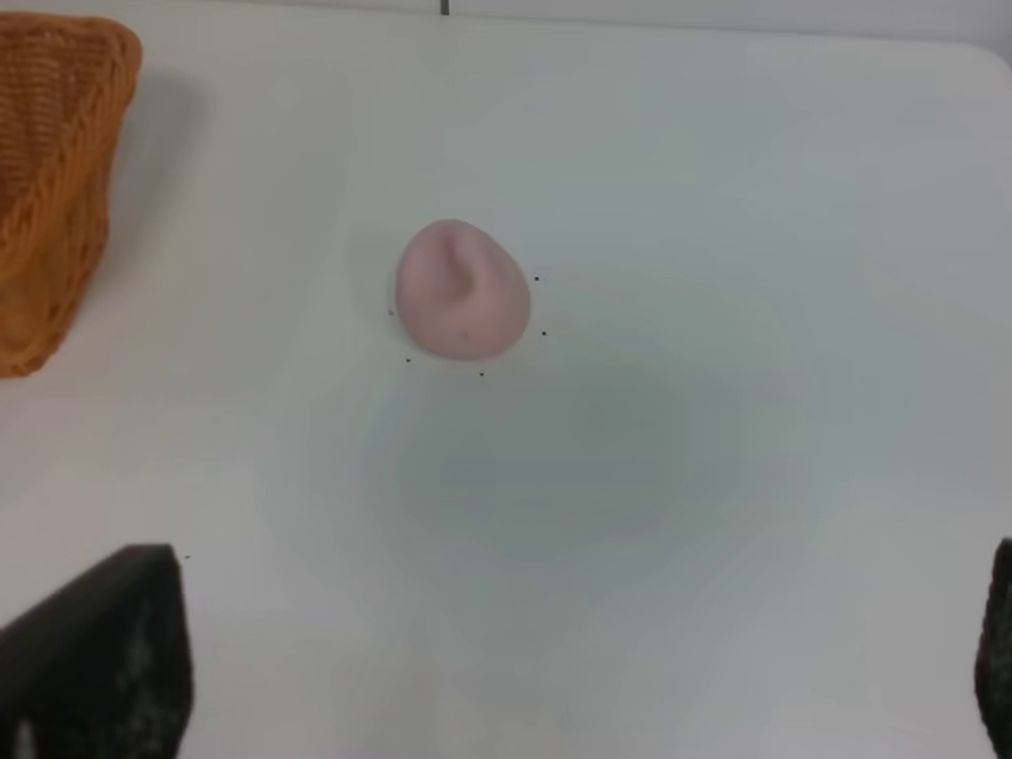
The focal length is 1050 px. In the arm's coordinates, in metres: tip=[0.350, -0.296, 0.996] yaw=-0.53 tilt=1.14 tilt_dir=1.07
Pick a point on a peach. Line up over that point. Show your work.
Peach: pixel (462, 290)
Where the gripper would land: below the picture
Offset right in the picture: about -0.046 m
Offset up in the picture: about 0.287 m
Picture right, in the arm's axes = (cos(yaw), sin(yaw)) = (cos(-0.53), sin(-0.53)) = (0.863, -0.506)
Picture up, in the arm's axes = (-sin(yaw), cos(yaw)) = (0.506, 0.863)
Move = offset right * picture right + offset up * picture up = -0.046 * (0.863, -0.506) + 0.287 * (0.506, 0.863) = (0.106, 0.271) m
Goal = tip + move = (0.350, -0.296) + (0.106, 0.271) = (0.456, -0.025) m
Distance to move = sqrt(0.106^2 + 0.271^2) = 0.291 m
Lined up before moving (within 0.02 m)? 0.291 >= 0.02, so no
